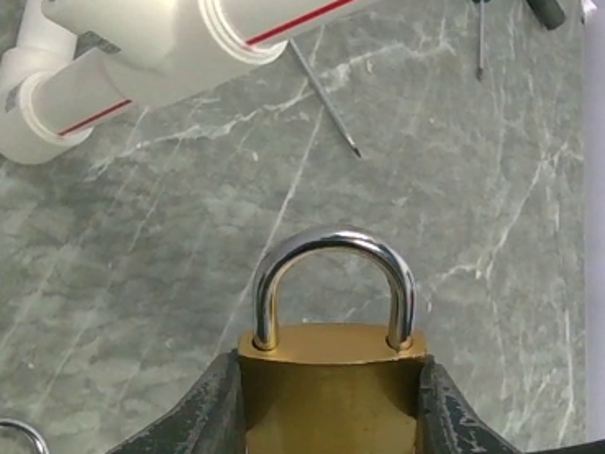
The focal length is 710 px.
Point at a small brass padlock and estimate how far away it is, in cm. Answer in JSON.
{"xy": [332, 415], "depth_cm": 13.4}
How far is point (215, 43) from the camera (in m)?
0.202
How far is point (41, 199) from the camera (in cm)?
34.2
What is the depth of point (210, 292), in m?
0.408
